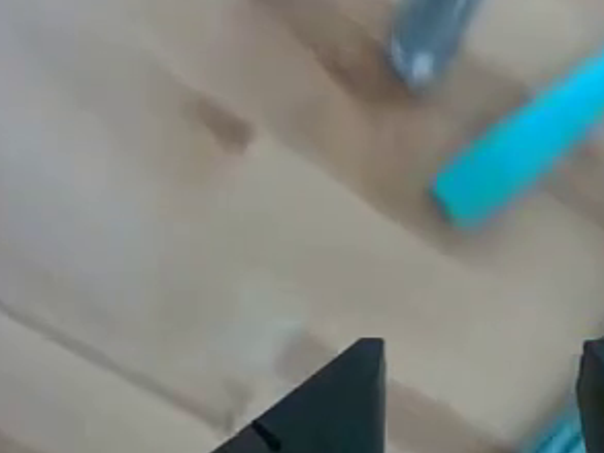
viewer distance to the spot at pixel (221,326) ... 0.221m
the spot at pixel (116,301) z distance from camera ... 0.221m
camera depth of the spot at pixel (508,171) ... 0.206m
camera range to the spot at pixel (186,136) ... 0.217m
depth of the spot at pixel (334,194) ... 0.218m
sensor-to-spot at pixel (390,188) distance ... 0.217m
